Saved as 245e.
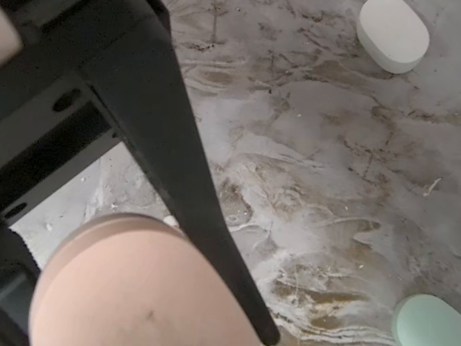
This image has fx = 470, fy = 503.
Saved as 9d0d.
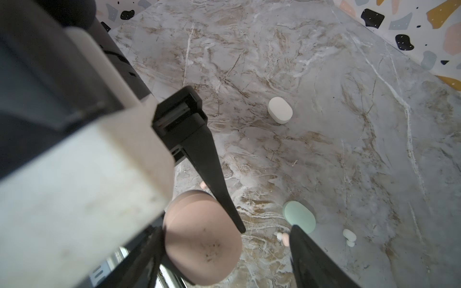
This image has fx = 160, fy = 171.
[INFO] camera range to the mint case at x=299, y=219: 296 millimeters.
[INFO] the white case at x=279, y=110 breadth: 59 millimeters.
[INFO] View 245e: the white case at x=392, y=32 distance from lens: 356 millimeters.
